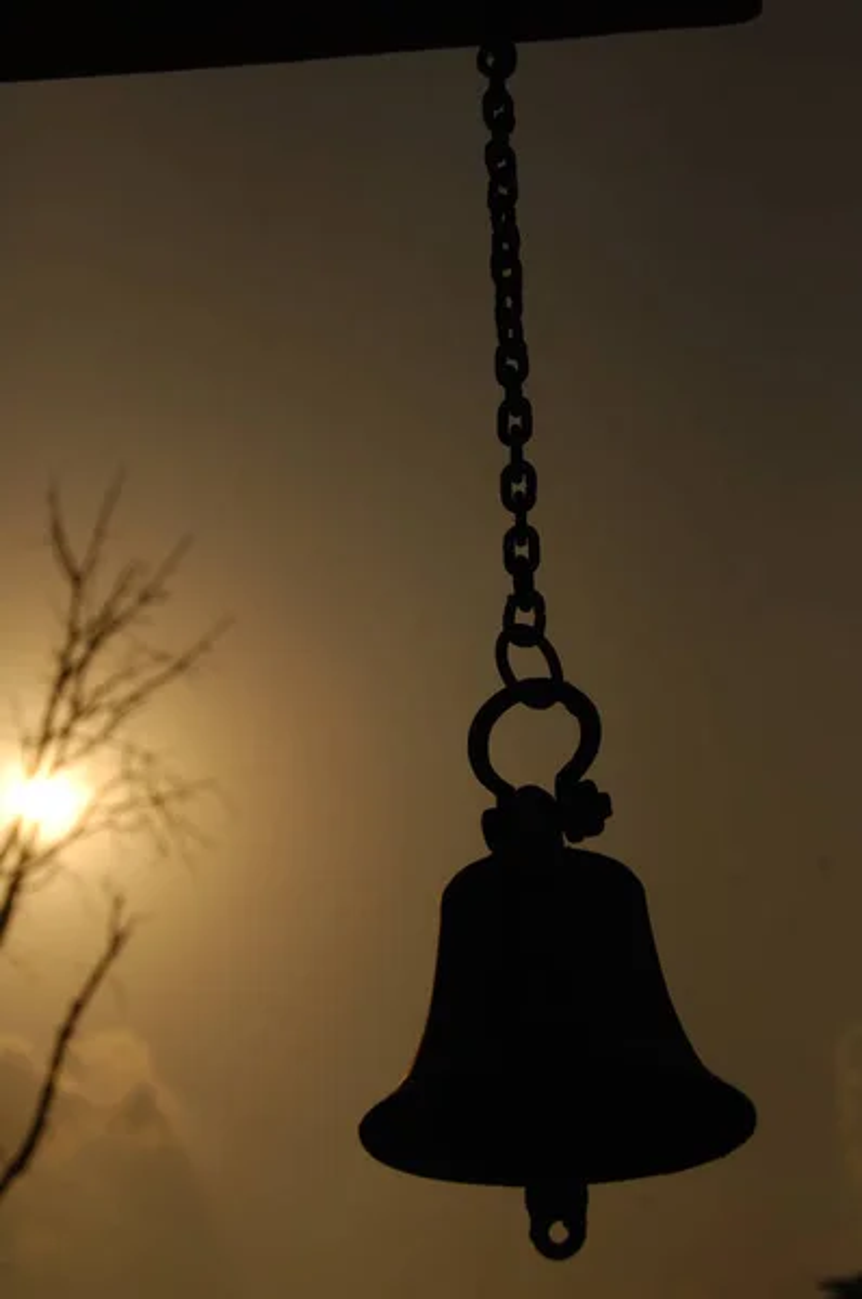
[request] Am I right that the bell near (551, 1042) is wider than 0.09 m? Write 1 for yes and 0 for no.
[reply] 1
[request] Determine whether the metal ring near (533, 700) is narrower than 0.1 m. Write 1 for yes and 0 for no.
[reply] 1
[request] Need the metal chain's length. Answer in a sentence.
[reply] In real life, the metal chain is about 0.30 m long.
